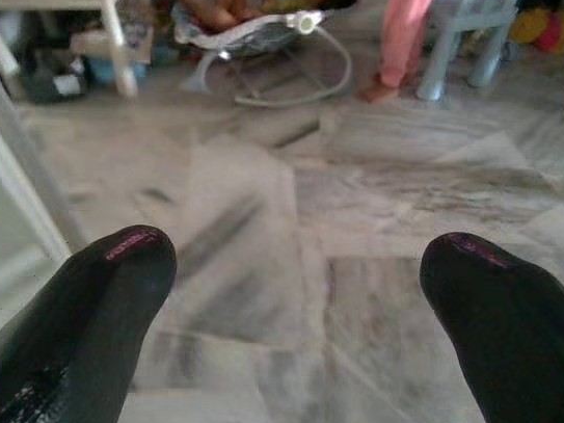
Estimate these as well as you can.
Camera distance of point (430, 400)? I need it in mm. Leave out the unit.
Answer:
799
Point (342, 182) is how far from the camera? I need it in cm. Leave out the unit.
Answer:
121.8
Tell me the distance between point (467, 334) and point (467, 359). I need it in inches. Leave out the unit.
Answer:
0.2
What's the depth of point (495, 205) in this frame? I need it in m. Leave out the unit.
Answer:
1.170
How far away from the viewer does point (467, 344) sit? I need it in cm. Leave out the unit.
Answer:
8.5
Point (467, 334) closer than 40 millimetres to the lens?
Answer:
no
